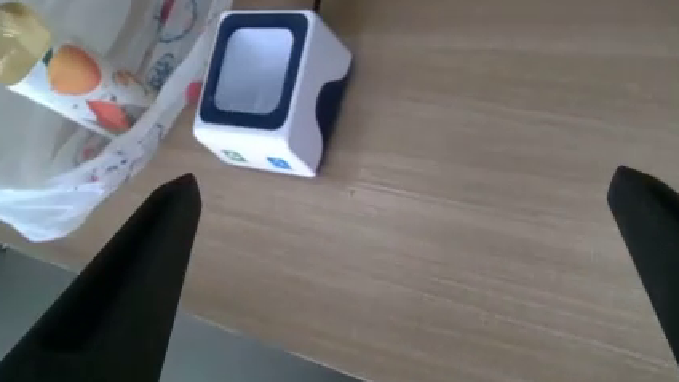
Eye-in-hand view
(1) What's the depth of the point at (444, 293) in this frame? Measure in inches.
Solution: 13.8
(2) In terms of distance from the camera, does the point at (184, 47) exceed the point at (202, 128)?
Solution: Yes.
(3) Camera-to-point at (304, 267) range? Measure in inches.
Solution: 15.9
(4) Report the depth value at the point at (545, 111). Measure in inches.
Solution: 14.3
(5) depth from camera for the point at (397, 277)
Measure in inches.
Solution: 14.5
(6) What's the spatial distance between the point at (444, 293) and the point at (397, 277)? Measure in inches.
Solution: 1.4
(7) Could you estimate how far the point at (412, 211) is from the camera? Measure in inches.
Solution: 15.0
